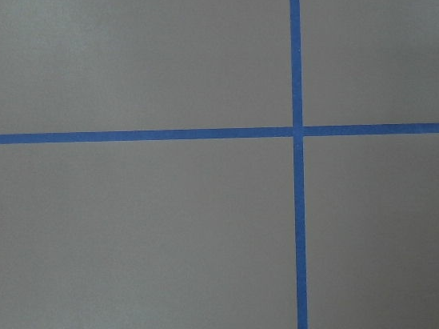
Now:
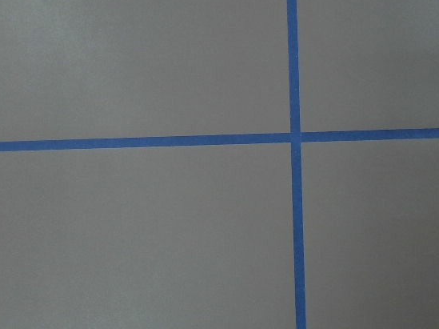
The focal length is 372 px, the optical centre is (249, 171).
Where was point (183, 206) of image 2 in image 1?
[185, 199]
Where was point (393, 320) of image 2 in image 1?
[393, 314]
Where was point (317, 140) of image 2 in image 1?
[320, 134]
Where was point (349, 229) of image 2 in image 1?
[350, 223]
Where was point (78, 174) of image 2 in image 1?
[81, 167]
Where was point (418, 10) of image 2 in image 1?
[422, 4]
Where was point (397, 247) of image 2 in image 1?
[398, 241]
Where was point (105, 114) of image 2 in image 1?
[107, 108]
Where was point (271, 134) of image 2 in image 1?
[273, 128]
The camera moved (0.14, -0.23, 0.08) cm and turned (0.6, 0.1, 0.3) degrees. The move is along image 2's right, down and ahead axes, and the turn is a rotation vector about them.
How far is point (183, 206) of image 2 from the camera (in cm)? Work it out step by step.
Match in image 1: (185, 199)
Lens distortion: small
Corrected for the turn = (185, 199) rotated by (-0.6, -0.1, -0.3) degrees = (184, 203)
Disparity in y = 203 - 206 = -3 px, too small to triangulate
Estimated depth: about 37.8 cm
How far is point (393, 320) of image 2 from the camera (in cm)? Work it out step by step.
Match in image 1: (393, 314)
Lens distortion: small
Corrected for the turn = (393, 314) rotated by (-0.6, -0.1, -0.3) degrees = (394, 318)
Disparity in y = 318 - 320 = -2 px, too small to triangulate
Estimated depth: about 36.7 cm
